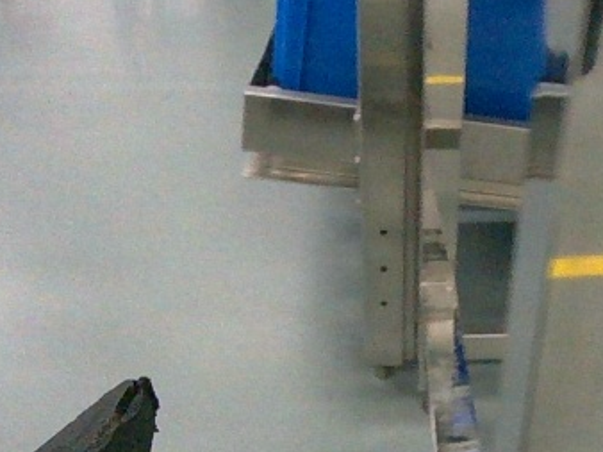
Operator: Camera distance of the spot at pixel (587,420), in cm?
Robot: It's roughly 20.1 centimetres from the lens.
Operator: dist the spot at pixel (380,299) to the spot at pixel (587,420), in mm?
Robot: Just about 643 millimetres.
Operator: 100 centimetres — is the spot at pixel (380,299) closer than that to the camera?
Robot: Yes.
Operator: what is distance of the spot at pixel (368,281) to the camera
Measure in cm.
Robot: It's roughly 83.2 centimetres from the lens.
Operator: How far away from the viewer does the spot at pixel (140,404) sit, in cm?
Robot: The camera is 10.2 centimetres from the spot at pixel (140,404).
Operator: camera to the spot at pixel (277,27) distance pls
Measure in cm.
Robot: The camera is 83.9 centimetres from the spot at pixel (277,27).
